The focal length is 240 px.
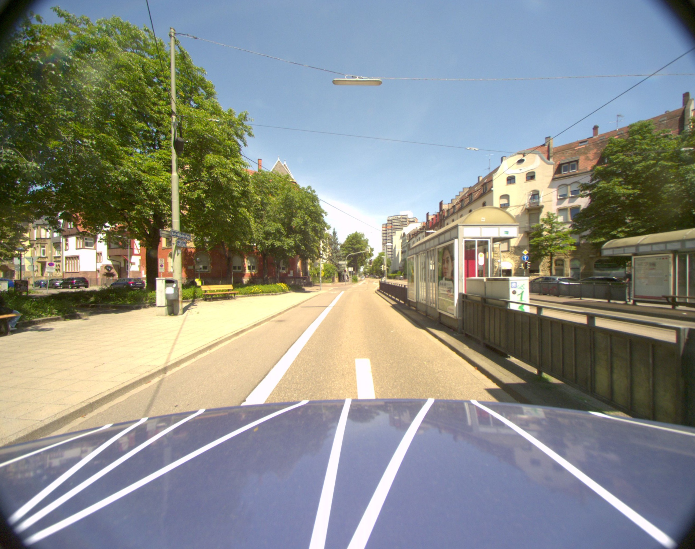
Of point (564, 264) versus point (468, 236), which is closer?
point (468, 236)

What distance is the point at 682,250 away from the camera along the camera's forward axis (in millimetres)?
7979

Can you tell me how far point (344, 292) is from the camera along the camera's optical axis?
24501mm

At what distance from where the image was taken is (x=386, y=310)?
11456 millimetres

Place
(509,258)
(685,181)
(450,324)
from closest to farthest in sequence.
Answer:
(450,324)
(685,181)
(509,258)

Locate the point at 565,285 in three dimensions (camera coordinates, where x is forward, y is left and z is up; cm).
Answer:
(1401, -1244, -48)

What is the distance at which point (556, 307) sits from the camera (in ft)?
38.9

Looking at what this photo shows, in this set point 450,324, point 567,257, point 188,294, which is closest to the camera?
point 450,324

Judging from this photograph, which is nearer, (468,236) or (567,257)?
(468,236)

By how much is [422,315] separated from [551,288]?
38.7 ft

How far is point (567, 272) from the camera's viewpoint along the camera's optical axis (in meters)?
33.8

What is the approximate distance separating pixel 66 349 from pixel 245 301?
9.55 meters

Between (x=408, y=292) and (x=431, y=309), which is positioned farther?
(x=408, y=292)

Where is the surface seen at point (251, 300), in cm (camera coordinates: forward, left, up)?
(1493, 596, -144)

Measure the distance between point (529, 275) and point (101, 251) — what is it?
69.4 meters

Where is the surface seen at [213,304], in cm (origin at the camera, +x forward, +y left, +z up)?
(1268, 705, -143)

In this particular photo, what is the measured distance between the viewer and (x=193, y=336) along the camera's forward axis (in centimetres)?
652

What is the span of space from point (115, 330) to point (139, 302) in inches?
178

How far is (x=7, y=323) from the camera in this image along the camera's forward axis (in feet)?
17.6

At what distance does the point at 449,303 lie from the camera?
5.98m

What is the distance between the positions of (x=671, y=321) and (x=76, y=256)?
66.6 m

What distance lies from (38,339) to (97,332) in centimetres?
99

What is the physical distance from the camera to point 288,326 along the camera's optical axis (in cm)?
821
